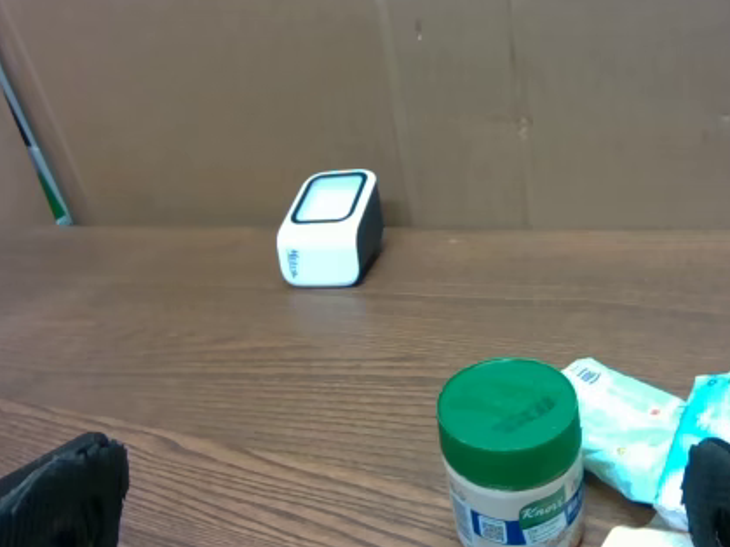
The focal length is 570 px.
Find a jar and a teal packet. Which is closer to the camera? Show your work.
Jar: at (509, 417), depth ≈ 25.1 cm
Teal packet: at (628, 410), depth ≈ 32.5 cm
Depths: 25.1 < 32.5
Closer: jar
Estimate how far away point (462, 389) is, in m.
0.272
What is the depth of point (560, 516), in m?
0.254
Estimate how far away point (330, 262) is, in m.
0.569
